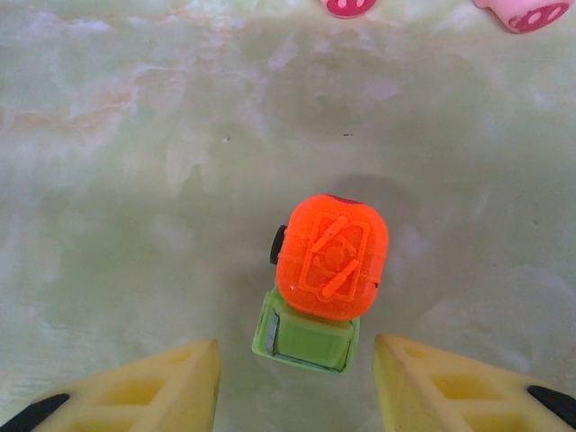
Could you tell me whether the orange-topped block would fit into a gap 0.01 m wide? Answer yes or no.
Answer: No
